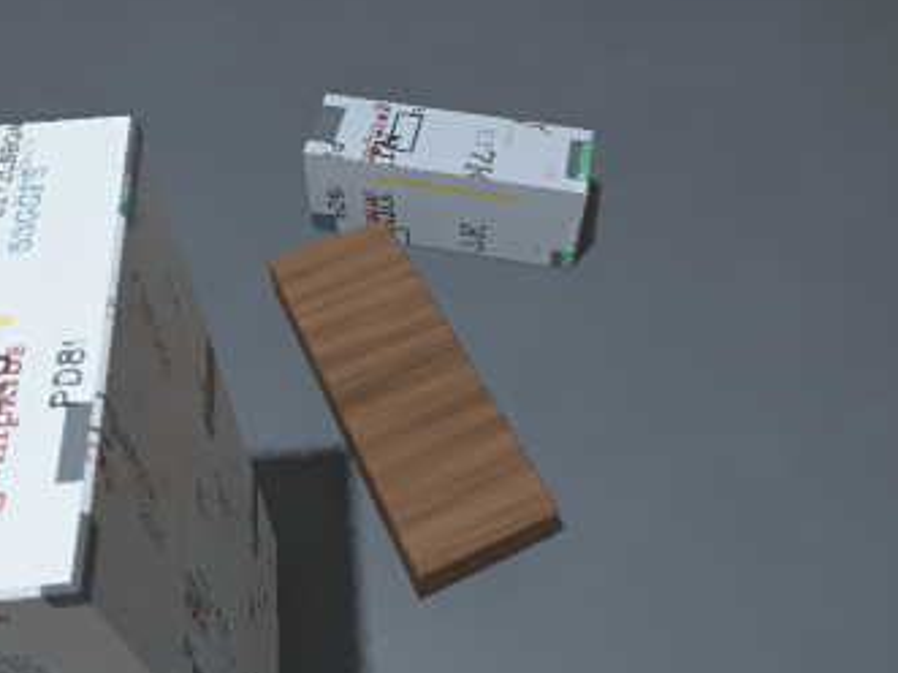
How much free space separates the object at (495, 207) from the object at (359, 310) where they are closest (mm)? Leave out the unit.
5

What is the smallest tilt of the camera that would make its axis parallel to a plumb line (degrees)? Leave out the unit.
34

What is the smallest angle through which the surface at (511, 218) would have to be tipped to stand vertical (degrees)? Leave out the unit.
0

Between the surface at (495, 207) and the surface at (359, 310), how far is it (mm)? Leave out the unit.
59

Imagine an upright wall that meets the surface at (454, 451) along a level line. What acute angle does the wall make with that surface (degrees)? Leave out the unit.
90

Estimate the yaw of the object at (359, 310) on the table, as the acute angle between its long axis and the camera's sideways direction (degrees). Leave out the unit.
63

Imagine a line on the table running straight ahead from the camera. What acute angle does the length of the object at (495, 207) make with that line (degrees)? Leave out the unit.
82

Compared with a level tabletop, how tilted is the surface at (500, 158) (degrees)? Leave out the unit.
0

